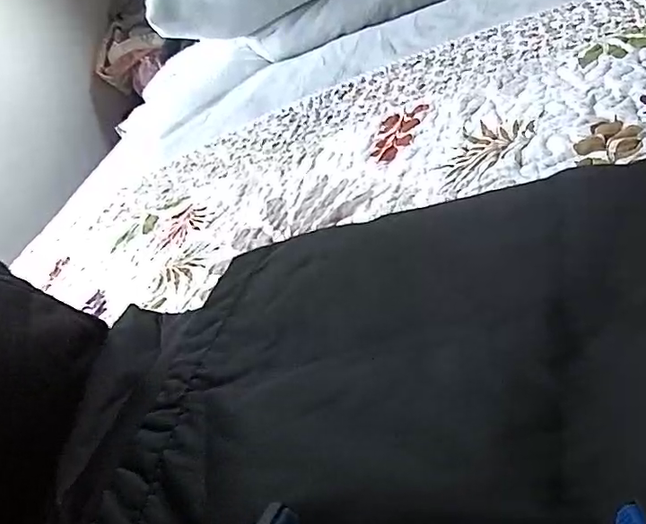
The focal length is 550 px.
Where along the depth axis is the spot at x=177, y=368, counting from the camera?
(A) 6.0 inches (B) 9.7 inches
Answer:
(B) 9.7 inches
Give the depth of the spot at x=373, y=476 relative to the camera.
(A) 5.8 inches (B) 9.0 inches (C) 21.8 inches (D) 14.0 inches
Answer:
(A) 5.8 inches
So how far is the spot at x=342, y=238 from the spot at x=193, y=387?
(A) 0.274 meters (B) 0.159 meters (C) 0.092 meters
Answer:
(C) 0.092 meters
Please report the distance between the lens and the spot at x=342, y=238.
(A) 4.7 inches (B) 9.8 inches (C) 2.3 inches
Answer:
(B) 9.8 inches
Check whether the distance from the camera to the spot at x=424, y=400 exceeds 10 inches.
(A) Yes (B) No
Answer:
(B) No
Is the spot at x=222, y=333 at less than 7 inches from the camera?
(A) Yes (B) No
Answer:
(B) No
